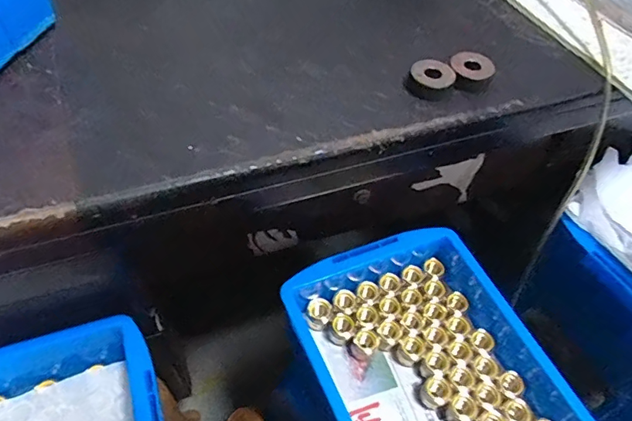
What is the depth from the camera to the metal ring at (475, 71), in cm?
43.5
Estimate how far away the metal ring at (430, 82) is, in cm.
42.8
